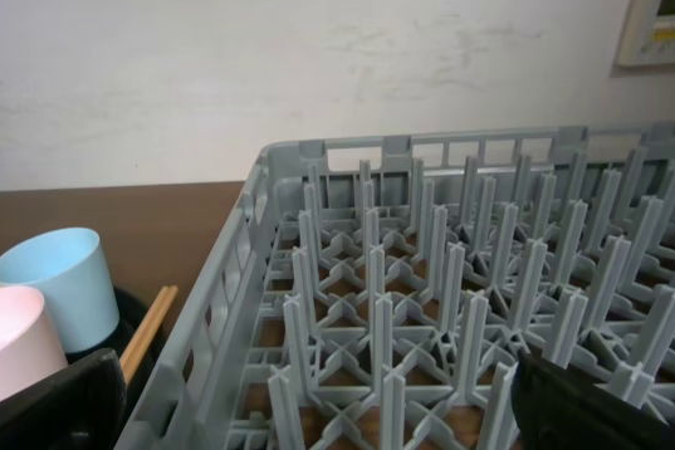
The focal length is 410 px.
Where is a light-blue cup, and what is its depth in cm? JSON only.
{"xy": [72, 284], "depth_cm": 30.6}
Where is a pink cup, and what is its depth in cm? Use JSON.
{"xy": [8, 351], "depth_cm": 23.7}
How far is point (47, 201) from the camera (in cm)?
65.4
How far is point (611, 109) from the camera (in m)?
0.57
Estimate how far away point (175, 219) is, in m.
0.56
